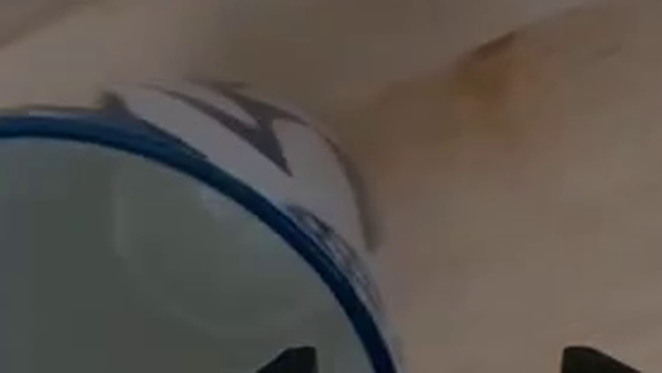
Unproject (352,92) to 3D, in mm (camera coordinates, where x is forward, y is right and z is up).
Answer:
(200, 6, 24)

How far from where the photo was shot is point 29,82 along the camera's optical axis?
8.01 inches

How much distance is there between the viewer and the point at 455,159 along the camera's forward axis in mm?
201

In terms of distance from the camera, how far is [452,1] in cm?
19.5

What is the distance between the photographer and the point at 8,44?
7.94 inches

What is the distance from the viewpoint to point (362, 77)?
199 millimetres

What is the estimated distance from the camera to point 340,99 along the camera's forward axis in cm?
20.0

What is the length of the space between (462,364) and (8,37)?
0.475 feet

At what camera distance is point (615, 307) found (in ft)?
0.662

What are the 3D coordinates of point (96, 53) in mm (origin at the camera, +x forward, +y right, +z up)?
(202, -58, 33)

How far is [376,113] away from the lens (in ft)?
0.657

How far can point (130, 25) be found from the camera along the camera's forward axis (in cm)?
20.0

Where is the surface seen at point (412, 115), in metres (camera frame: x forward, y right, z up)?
(0.201, 0.021, 0.018)
